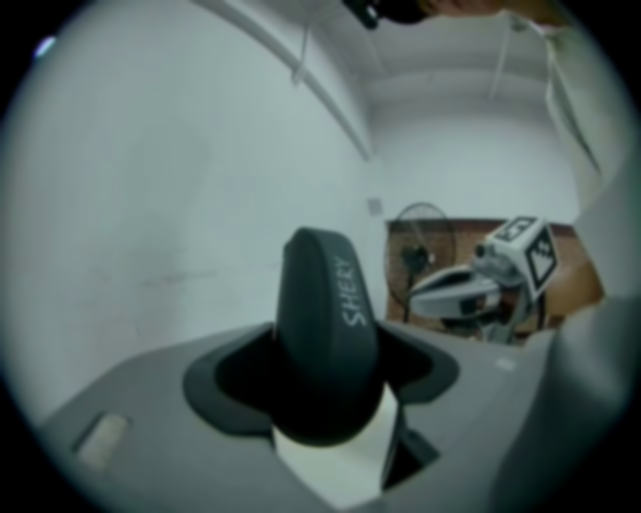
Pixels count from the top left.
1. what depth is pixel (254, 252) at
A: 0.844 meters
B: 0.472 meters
B
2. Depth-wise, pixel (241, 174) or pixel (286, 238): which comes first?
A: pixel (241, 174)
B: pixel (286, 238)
A
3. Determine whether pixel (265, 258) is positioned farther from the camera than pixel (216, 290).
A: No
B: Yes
B
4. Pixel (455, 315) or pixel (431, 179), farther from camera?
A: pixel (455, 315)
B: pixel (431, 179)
B
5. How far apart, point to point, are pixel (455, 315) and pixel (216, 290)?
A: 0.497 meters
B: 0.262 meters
A
